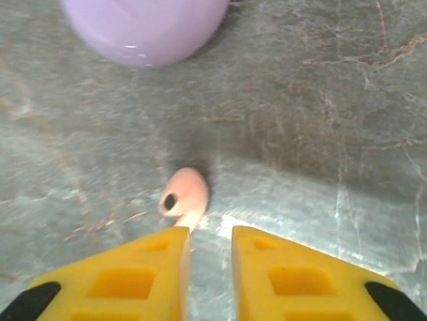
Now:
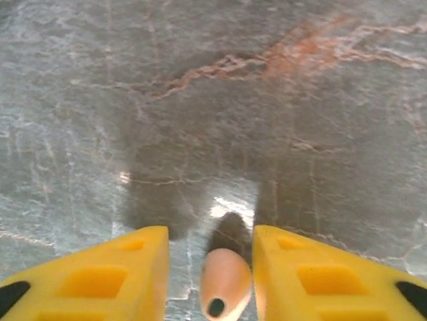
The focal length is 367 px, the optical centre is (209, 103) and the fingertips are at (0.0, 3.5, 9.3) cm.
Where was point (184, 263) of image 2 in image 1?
[411, 229]
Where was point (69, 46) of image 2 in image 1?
[303, 31]
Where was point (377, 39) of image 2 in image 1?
out of view
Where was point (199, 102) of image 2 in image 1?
[426, 64]
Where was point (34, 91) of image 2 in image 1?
[269, 75]
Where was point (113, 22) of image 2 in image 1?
[343, 4]
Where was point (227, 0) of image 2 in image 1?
out of view
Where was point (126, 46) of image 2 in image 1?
[355, 23]
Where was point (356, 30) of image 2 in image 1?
out of view
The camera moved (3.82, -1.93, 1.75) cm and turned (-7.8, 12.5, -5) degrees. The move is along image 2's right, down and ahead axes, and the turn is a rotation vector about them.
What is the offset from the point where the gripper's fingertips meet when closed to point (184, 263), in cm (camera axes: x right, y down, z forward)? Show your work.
In image 1: (411, 229)
Lens distortion: small
Without the rotation = (411, 229) rotated by (7.8, -12.5, 5) degrees = (303, 179)
Shift in x = 303 - 184 = 119 px
Pixels from centre = 303 - 209 = 94 px
Depth = (focal length * move right - pixels from centre * move ahead) / shift = (367 * 3.82 - 94 * 1.75) / 119 = (1401.94 - 164.5) / 119 = 1237.44 / 119 = 10.4 cm
Right of the camera = (x - centre x) * depth / focal length = (184 - 209) * 10.4 / 367 = -0.7 cm
Down from the camera = (y - centre y) * depth / focal length = (263 - 103) * 10.4 / 367 = 4.5 cm
From the fingertips = (right, down, depth) - fingertips = (-0.7, 4.5, 10.4) - (0.0, 3.5, 9.3) = (-0.7, 1.0, 1.1) cm
Between the fingers? maybe
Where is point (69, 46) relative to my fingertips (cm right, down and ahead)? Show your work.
In image 1: (303, 31)
Lens distortion: small
Without the rotation = (303, 31) rotated by (7.8, -12.5, 5) degrees = (231, -14)
Shift in x = 231 - 69 = 162 px
Pixels from centre = 231 - 209 = 22 px
Depth = (focal length * move right - pixels from centre * move ahead) / shift = (367 * 3.82 - 22 * 1.75) / 162 = (1401.94 - 38.5) / 162 = 1363.44 / 162 = 8.4 cm
Right of the camera = (x - centre x) * depth / focal length = (69 - 209) * 8.4 / 367 = -3.2 cm
Down from the camera = (y - centre y) * depth / focal length = (46 - 103) * 8.4 / 367 = -1.3 cm
From the fingertips = (right, down, depth) - fingertips = (-3.2, -1.3, 8.4) - (0.0, 3.5, 9.3) = (-3.2, -4.8, -0.9) cm
Between the fingers? no
